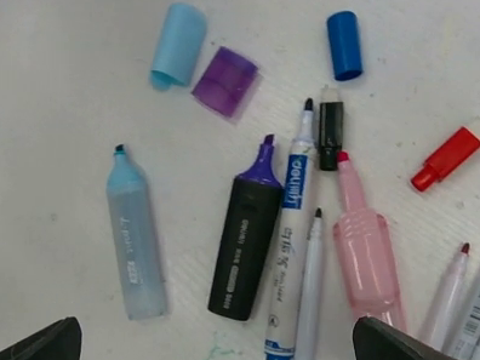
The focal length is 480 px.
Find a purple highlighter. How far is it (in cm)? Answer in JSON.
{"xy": [255, 195], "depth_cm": 24.6}
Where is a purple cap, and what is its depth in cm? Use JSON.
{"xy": [226, 81], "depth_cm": 25.5}
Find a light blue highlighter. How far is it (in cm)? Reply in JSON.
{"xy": [144, 298], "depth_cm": 26.9}
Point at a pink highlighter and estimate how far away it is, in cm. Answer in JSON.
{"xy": [363, 241], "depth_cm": 23.2}
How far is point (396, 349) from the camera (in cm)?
11.5
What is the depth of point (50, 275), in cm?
30.2
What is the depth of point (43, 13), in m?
0.306
